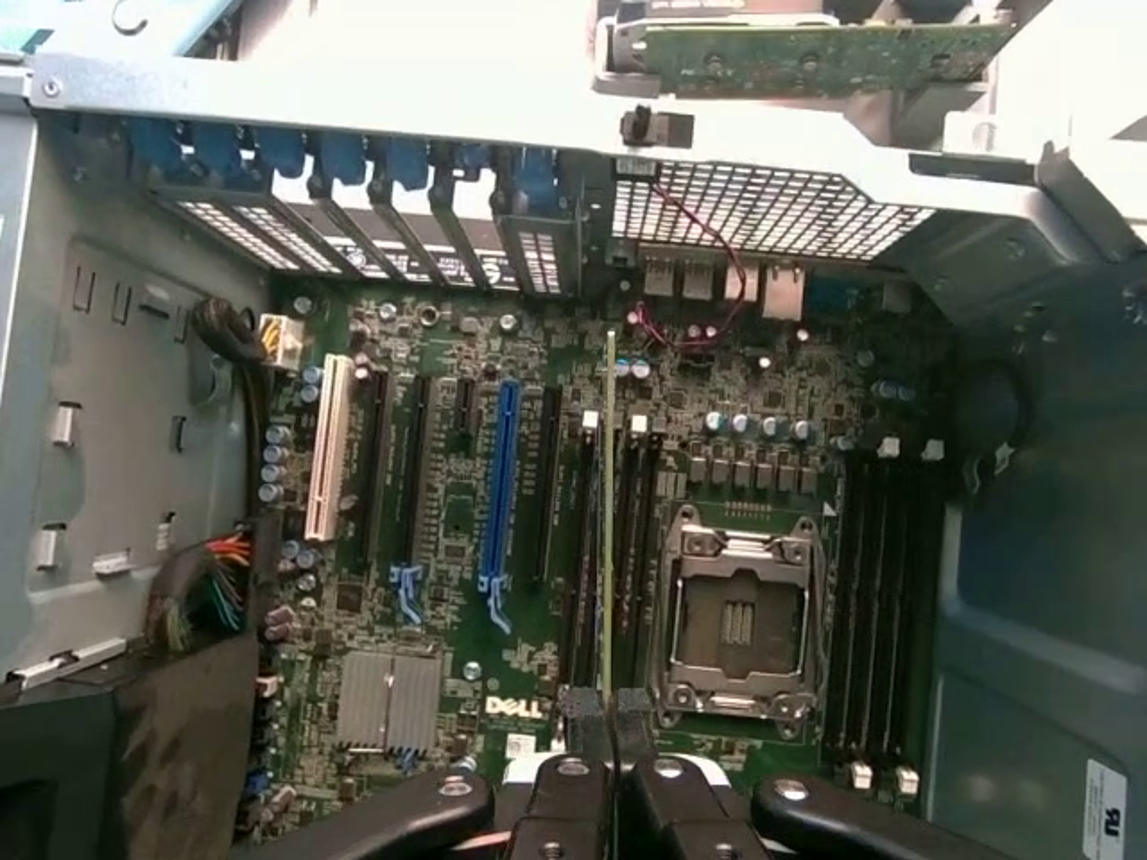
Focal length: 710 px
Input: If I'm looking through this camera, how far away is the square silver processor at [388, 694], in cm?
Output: Estimated at 32.2 centimeters.
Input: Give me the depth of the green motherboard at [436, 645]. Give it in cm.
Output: Somewhere near 32.9 centimeters.
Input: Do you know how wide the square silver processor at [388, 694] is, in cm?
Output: Probably around 4.6 centimeters.
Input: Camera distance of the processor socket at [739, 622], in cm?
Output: The depth is 32.6 centimeters.
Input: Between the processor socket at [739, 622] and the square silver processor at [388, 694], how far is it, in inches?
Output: Looks like 6.5 inches.
